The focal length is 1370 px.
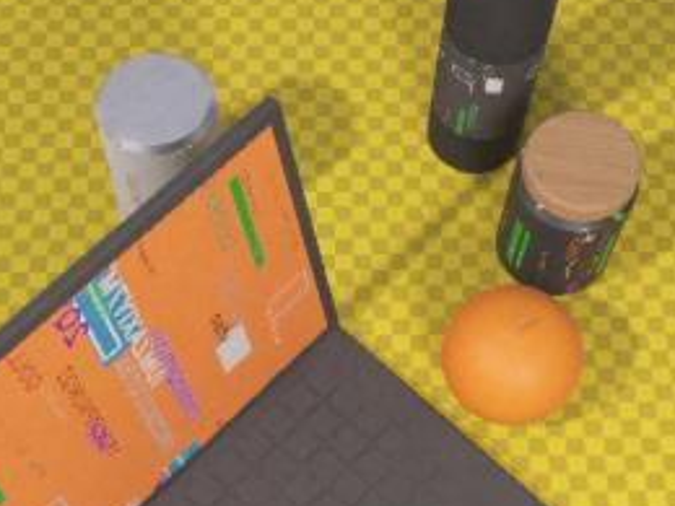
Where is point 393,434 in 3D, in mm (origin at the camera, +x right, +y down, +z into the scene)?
(32, 104, 773)

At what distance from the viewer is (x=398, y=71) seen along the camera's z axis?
90.3cm

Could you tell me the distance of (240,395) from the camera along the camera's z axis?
0.762 meters

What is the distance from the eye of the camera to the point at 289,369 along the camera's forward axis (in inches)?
31.06

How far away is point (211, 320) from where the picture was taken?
704 mm

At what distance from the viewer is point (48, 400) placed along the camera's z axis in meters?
0.638

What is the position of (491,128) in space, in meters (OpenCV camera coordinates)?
(0.092, -0.073, 0.823)

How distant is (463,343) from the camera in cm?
74.7

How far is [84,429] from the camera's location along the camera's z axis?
2.198ft

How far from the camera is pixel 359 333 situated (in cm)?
81.6

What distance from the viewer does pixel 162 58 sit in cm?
75.5

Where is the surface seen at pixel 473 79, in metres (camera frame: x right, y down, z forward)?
(0.077, -0.097, 0.782)
